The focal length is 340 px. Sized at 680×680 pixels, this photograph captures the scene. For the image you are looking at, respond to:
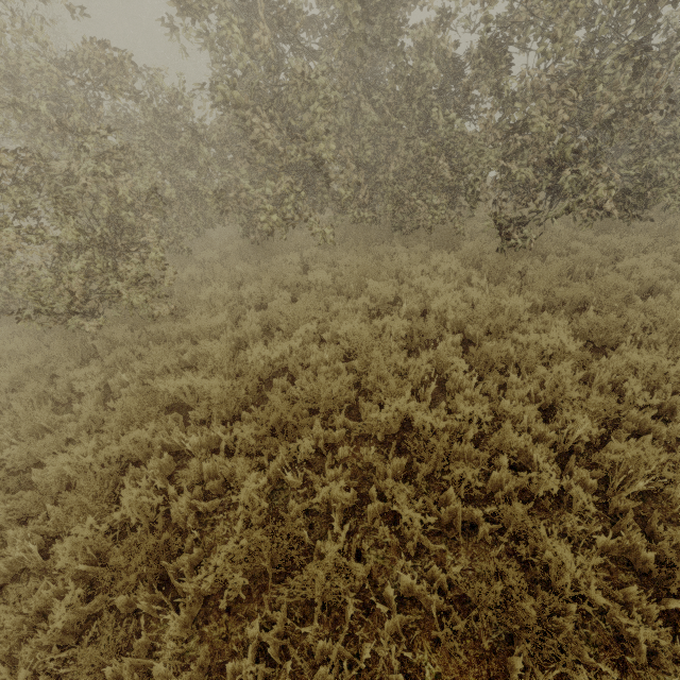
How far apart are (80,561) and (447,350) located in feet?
17.9

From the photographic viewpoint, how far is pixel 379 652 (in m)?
2.84

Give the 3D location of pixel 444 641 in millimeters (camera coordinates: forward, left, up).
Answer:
(2967, -913, -2628)

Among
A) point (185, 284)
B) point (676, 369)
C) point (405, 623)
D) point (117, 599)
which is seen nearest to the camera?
point (405, 623)

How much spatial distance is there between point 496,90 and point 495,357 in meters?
5.55

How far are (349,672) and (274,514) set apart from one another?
1.61 m

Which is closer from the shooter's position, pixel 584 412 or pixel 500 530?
pixel 500 530

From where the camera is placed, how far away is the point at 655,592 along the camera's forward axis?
10.4 ft

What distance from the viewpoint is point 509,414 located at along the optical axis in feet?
15.5

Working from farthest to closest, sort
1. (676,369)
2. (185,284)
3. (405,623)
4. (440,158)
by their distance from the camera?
(185,284) → (440,158) → (676,369) → (405,623)

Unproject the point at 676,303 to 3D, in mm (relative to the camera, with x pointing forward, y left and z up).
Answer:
(6172, -6104, 665)

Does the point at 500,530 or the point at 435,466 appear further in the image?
the point at 435,466

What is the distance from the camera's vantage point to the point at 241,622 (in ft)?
10.6

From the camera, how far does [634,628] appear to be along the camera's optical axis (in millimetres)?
2807

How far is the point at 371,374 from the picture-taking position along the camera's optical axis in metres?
5.41

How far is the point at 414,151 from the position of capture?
8.03m

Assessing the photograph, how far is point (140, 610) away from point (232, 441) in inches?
78.2

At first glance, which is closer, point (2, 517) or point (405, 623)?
point (405, 623)

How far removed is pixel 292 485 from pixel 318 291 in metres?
4.77

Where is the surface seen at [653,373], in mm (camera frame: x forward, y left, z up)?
(4750, -4386, -468)

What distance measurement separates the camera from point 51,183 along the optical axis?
5.47 meters

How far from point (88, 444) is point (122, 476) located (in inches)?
23.9

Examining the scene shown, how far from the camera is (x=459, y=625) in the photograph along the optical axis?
2.83 m
